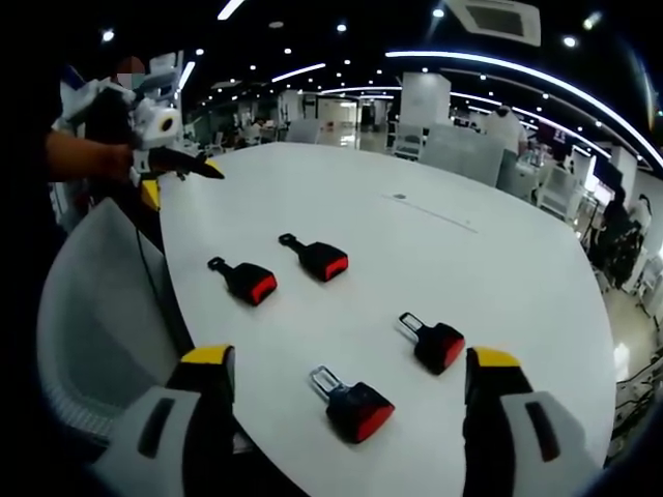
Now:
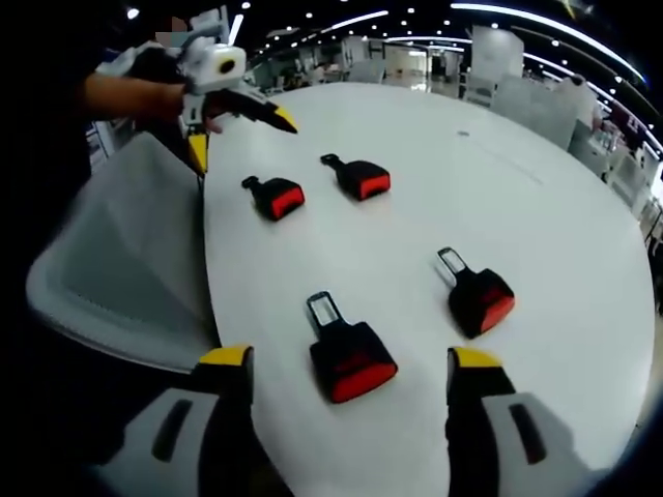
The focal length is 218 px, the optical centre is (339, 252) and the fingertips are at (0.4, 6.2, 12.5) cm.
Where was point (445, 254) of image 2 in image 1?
[405, 318]
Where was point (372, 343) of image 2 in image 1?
[372, 394]
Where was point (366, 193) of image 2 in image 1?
[329, 274]
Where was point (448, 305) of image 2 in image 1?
[415, 356]
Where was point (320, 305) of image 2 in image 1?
[321, 377]
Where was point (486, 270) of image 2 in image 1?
[439, 324]
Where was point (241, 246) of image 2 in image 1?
[228, 332]
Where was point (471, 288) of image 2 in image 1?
[430, 339]
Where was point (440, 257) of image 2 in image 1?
[401, 321]
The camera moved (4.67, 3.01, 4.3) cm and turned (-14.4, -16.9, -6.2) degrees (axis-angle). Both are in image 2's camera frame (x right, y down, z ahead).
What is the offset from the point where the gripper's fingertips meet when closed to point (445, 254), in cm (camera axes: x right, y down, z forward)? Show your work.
Same point in image 1: (405, 318)
Lens distortion: too large to triangulate
Estimated depth ≈ 19.6 cm
Right of the camera ≈ 10.4 cm
Down from the camera ≈ 0.1 cm
From the fingertips = (right, down, depth) - fingertips = (10.4, 0.1, 19.6) - (0.4, 6.2, 12.5) = (10.0, -6.1, 7.1) cm
Would closing now pinch that exact spot? no
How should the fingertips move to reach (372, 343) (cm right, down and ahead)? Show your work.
Same point in image 1: (372, 394)
Lens distortion: large, but it has little effect on this depth
Corrected for the turn = (372, 394) rotated by (14.4, 16.9, 6.2) degrees = (422, 339)
Disparity in x = 422 - 372 = 50 px
Pixels from centre = 422 - 339 = 83 px
Depth = (focal length * move right - pixels from centre * move ahead) / disparity = (218 * 4.67 - 83 * 4.3) / 50 = (1018.06 - 356.9) / 50 = 661.16 / 50 = 13.2 cm
Right of the camera ≈ 2.2 cm
Down from the camera ≈ 5.9 cm
From the fingertips = (right, down, depth) - fingertips = (2.2, 5.9, 13.2) - (0.4, 6.2, 12.5) = (1.8, -0.3, 0.7) cm
Would closing now pinch that exact spot? maybe
